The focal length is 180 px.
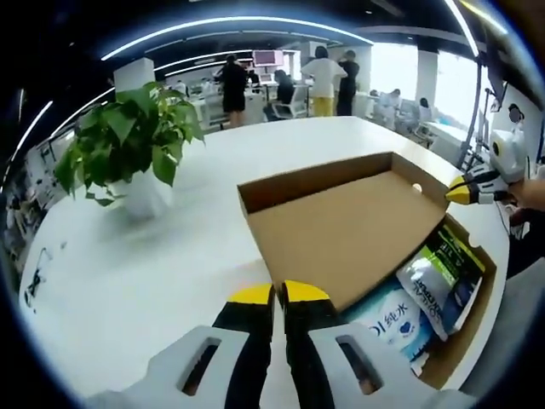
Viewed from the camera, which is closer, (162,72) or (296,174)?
(296,174)

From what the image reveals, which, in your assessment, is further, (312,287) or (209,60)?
(209,60)

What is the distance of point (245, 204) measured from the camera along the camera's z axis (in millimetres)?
212

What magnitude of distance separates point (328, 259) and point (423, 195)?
220 millimetres

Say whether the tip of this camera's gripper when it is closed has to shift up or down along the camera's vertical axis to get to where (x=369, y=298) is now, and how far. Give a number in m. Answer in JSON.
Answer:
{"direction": "down", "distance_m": 0.060}

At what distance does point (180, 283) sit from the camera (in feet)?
0.771

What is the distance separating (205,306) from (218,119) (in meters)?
2.894

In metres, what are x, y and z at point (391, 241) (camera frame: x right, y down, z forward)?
(0.130, 0.044, 0.175)

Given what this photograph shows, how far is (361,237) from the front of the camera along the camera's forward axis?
182mm

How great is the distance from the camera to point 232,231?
323 millimetres

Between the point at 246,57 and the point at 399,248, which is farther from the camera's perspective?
the point at 246,57

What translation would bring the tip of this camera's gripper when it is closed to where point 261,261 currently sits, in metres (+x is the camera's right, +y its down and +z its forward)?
(-0.026, 0.041, 0.148)

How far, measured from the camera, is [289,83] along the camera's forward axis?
2287mm

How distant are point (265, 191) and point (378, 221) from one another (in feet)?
0.475

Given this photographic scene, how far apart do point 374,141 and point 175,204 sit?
796mm

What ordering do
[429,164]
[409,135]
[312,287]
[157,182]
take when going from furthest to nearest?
[409,135]
[429,164]
[157,182]
[312,287]

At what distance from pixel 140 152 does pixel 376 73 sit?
18.799ft

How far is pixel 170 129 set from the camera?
0.303 meters

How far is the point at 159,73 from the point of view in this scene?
12.219ft

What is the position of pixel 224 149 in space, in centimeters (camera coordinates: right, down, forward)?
(-20.5, -20.2, 63.7)

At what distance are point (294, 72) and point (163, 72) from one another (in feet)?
14.147

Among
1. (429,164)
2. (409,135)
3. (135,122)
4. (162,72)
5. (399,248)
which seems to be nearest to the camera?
(399,248)

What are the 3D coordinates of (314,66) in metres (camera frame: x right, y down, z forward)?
(0.565, -2.149, 2.200)

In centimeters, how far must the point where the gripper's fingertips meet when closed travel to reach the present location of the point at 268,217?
9.4

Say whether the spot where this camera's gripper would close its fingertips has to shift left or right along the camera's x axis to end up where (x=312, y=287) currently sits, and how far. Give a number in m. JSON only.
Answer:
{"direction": "right", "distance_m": 0.023}

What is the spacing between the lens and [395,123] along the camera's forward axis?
3089 millimetres

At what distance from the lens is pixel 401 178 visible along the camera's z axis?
268 millimetres
